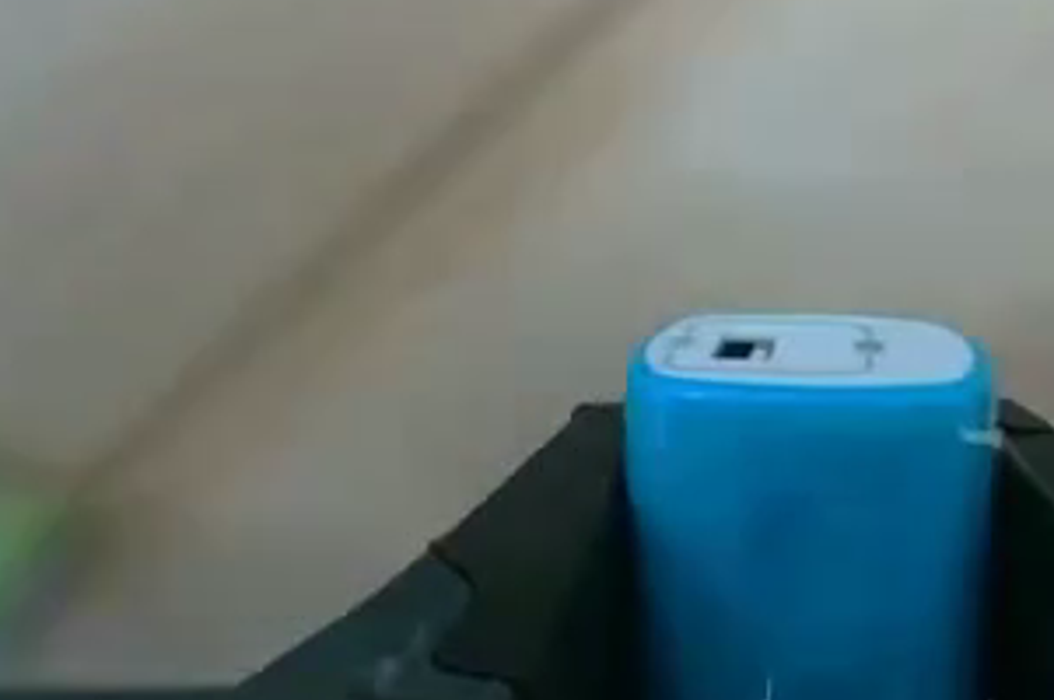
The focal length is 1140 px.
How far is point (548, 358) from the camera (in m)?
0.120
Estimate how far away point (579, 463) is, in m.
0.090
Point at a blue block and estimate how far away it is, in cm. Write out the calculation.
Pixel: (810, 554)
Edges: (639, 575), (985, 575)
Size in the image = 985 - 639 = 346 px
True size ~ 2.6 cm
Depth = focal length * true size / size in the image = 1140 * 2.6 / 346 = 8.6 cm
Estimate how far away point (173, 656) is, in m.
0.115
